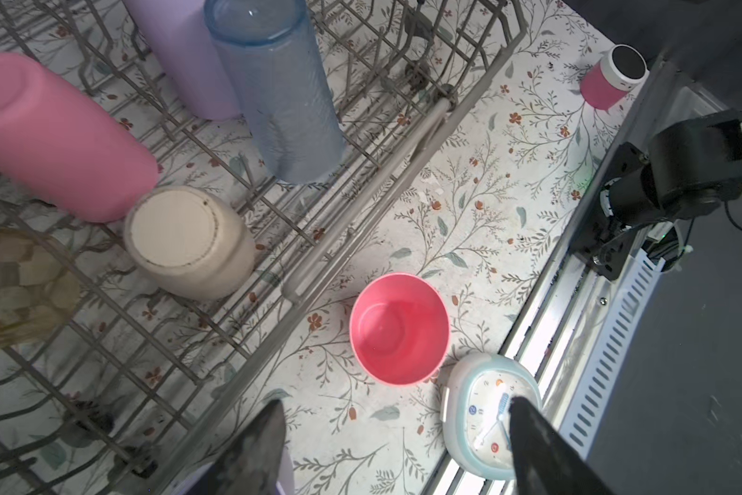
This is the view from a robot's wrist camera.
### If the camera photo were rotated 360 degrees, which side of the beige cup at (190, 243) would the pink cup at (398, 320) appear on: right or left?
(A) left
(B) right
B

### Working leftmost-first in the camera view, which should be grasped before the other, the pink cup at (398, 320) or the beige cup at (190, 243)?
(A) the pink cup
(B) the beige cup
B

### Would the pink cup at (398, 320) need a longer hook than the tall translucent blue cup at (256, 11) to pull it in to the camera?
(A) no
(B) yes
B

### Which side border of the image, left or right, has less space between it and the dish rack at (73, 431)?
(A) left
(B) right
A

